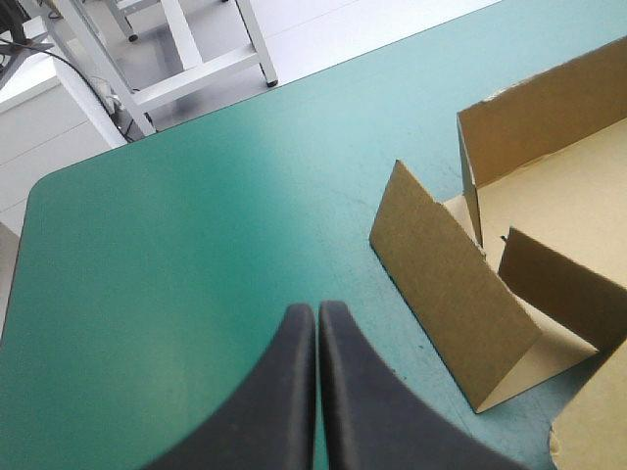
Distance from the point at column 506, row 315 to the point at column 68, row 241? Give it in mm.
471 mm
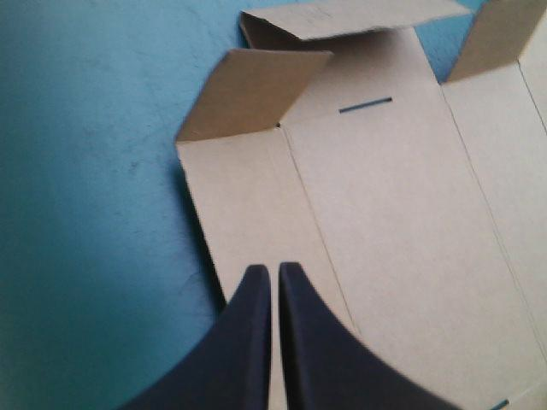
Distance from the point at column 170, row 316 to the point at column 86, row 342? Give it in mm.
53 mm
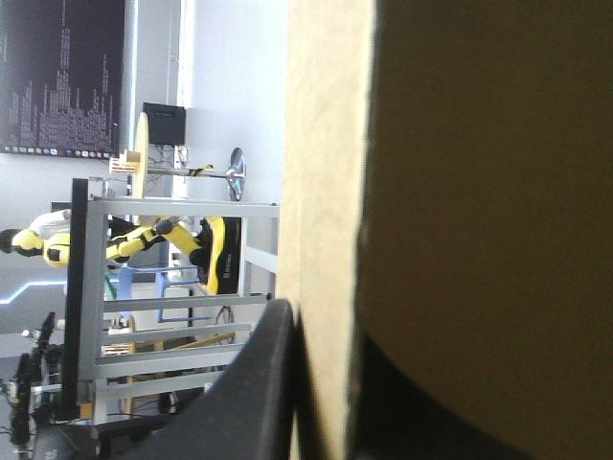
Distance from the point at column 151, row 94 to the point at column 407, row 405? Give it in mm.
4259 mm
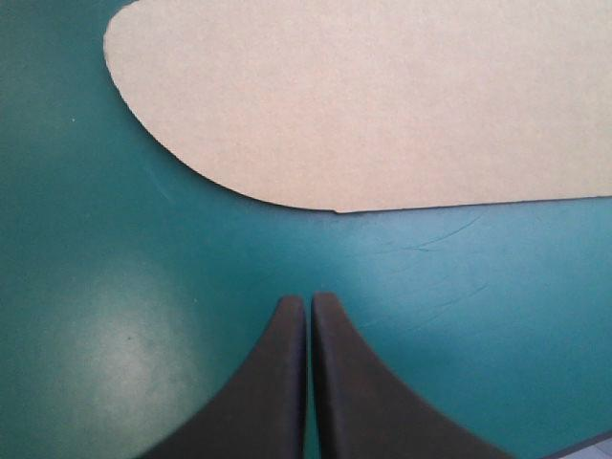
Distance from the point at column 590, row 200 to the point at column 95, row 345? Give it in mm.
190 mm
